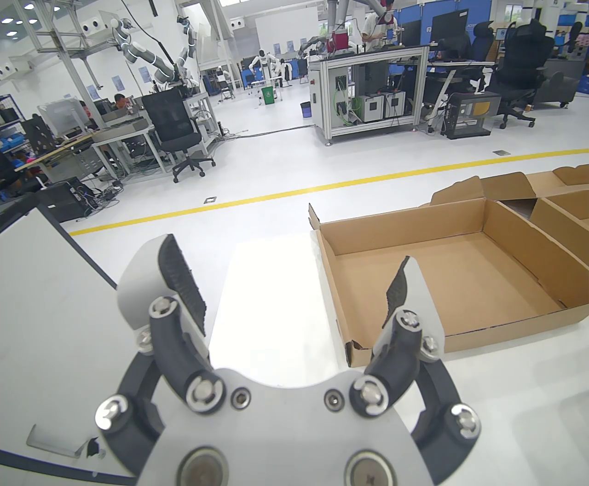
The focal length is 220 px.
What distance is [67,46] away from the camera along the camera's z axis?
2.762 meters

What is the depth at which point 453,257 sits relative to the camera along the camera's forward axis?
0.371 metres

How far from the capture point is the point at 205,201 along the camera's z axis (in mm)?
2272

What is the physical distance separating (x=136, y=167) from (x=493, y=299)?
450.0 cm

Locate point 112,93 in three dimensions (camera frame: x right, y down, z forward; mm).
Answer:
(-3293, -2870, 3862)

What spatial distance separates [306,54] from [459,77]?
263.5cm

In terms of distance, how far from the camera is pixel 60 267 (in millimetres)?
407

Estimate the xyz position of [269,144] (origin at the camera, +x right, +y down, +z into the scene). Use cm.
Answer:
(-26.8, -156.2, 334.5)

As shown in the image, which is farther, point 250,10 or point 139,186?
point 250,10

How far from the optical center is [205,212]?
2060 mm

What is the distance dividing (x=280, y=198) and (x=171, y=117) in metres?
1.931

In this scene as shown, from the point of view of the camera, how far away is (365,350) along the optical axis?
229 millimetres

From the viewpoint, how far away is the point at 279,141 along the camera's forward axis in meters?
3.369

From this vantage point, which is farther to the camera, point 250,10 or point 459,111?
point 250,10

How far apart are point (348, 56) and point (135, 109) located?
3371 millimetres

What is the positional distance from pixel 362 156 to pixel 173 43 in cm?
422.1

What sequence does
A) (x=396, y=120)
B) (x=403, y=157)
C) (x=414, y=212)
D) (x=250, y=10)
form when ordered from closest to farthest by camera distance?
1. (x=414, y=212)
2. (x=403, y=157)
3. (x=396, y=120)
4. (x=250, y=10)

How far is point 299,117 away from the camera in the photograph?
13.720 feet

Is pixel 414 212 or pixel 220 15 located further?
pixel 220 15

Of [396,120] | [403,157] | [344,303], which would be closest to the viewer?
[344,303]

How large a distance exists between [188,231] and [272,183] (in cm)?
97.6

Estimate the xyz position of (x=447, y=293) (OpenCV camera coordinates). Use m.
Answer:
(0.240, 0.071, 0.319)

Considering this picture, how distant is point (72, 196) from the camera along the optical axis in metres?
2.438
